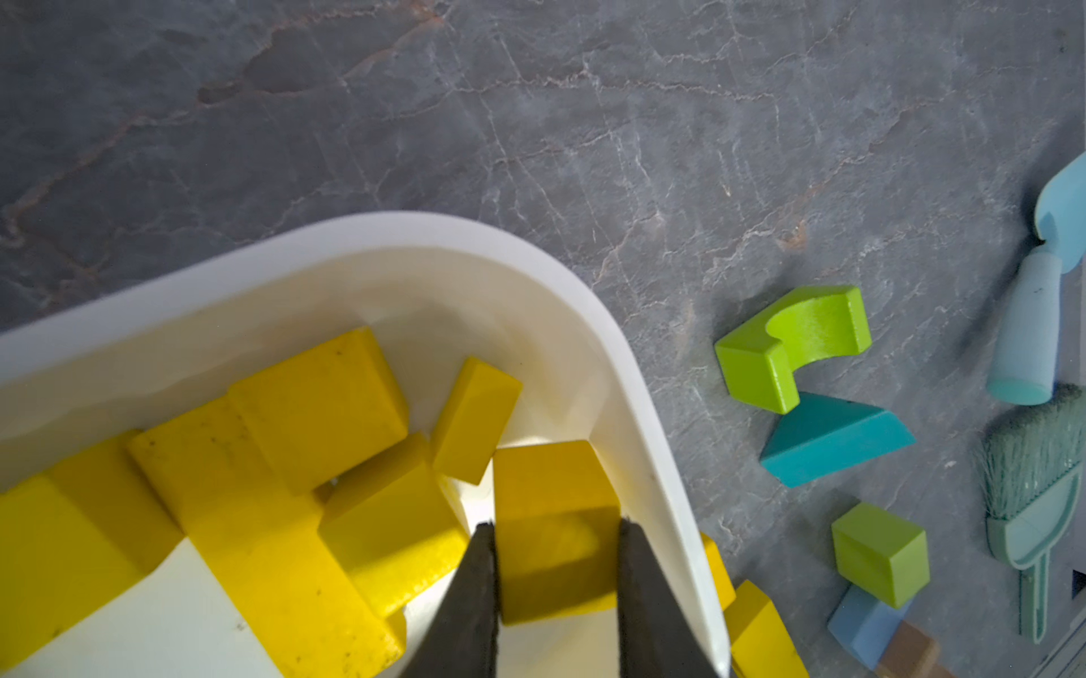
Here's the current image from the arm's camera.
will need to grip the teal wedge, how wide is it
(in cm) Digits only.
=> 3.5
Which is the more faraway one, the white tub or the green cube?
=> green cube
